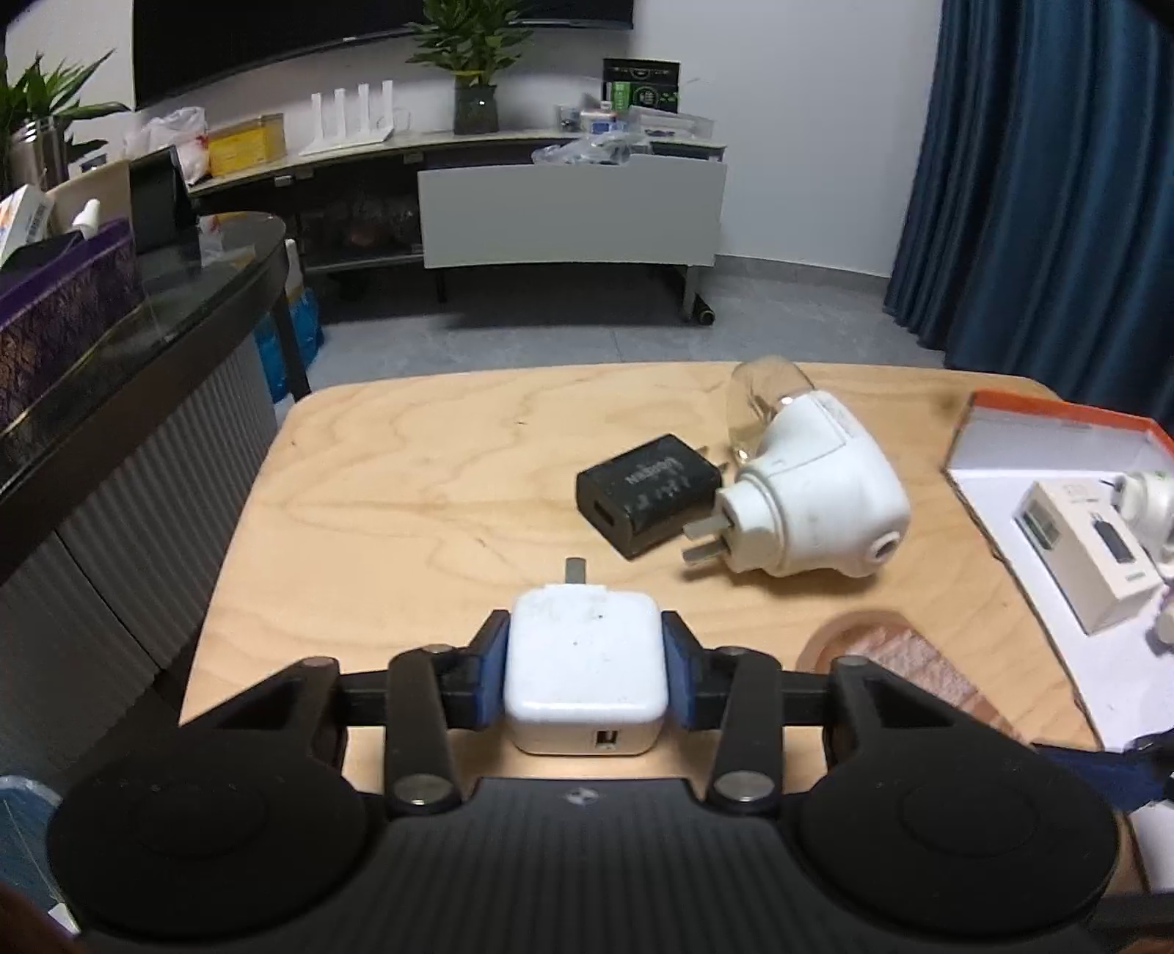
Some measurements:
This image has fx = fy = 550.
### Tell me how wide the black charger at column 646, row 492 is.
About 5.1 centimetres

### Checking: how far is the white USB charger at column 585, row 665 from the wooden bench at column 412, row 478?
About 13.7 centimetres

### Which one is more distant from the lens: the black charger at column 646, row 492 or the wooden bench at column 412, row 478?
The wooden bench

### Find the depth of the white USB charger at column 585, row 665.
About 12.9 centimetres

